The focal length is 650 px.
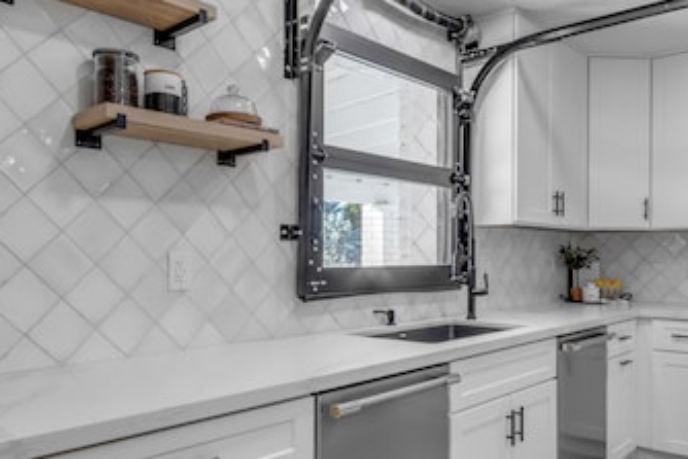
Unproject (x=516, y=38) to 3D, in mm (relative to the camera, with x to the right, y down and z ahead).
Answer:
(862, -944, 3231)

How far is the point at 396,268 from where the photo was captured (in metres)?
2.85

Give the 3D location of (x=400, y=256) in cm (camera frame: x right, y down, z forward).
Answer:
(27, 13, 298)

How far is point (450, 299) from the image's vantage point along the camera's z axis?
3.14 meters

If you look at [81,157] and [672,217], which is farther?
[672,217]

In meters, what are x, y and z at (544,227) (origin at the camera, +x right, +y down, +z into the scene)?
(1.11, -0.01, 3.50)

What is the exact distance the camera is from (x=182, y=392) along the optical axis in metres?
1.47

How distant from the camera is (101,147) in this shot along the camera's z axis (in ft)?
6.33

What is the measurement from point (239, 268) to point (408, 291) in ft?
3.07

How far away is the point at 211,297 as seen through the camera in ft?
7.10

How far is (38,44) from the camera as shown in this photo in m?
1.83

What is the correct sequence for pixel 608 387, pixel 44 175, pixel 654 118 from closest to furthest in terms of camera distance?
pixel 44 175 < pixel 608 387 < pixel 654 118

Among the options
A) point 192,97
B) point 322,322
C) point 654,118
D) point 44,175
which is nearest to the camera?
point 44,175

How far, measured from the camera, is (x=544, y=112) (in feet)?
11.2

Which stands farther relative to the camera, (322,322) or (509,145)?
(509,145)

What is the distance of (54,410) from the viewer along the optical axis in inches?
51.6

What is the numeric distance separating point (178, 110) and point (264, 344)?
820 millimetres

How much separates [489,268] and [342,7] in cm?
156

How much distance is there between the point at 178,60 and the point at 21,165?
598 millimetres

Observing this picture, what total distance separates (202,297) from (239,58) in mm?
830

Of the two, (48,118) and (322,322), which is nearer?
(48,118)

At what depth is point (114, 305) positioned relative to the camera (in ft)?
6.33

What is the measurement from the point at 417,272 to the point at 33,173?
1.67 m
